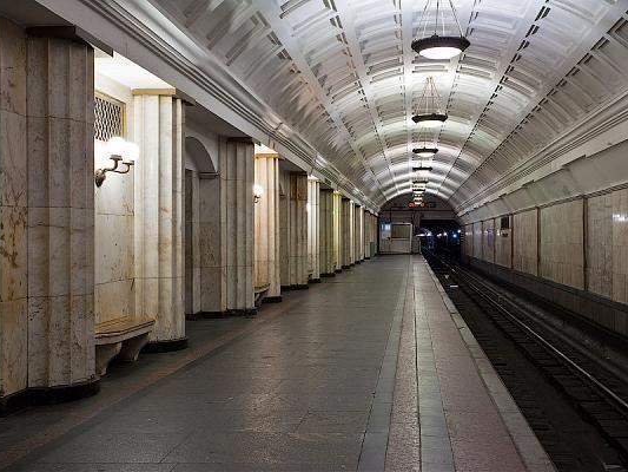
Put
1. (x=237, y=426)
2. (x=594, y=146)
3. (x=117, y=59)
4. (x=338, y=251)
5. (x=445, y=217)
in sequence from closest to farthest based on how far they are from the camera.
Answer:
(x=237, y=426) < (x=117, y=59) < (x=594, y=146) < (x=338, y=251) < (x=445, y=217)

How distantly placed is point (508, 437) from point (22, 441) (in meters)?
3.26

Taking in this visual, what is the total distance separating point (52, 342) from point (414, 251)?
48.0 meters

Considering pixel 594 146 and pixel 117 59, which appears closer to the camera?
pixel 117 59

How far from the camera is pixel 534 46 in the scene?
12.5 m

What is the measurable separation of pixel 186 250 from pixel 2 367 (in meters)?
6.67

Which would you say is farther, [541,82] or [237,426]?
[541,82]

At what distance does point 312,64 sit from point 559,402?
702cm

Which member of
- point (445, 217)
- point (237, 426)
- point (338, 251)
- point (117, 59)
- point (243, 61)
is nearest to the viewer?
point (237, 426)

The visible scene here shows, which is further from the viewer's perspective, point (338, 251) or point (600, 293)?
point (338, 251)

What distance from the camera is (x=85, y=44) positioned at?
240 inches

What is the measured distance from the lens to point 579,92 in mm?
12800

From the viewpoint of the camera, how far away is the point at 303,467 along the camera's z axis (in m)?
4.09

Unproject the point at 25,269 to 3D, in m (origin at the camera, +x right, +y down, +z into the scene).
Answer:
(-2.35, 0.27, 5.81)

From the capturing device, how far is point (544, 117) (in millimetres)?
15874

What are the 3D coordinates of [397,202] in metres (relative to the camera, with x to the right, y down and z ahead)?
(6.46, -2.59, 54.67)

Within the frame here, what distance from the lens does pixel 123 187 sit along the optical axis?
8184 millimetres

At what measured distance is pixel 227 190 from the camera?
12.1m

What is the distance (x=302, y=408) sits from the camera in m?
5.52

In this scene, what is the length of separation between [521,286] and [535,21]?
52.9 feet

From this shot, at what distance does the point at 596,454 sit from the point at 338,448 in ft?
12.7

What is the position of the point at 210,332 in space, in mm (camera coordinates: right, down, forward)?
(-1497, 1387, 10254)

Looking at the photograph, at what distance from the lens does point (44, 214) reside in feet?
19.3
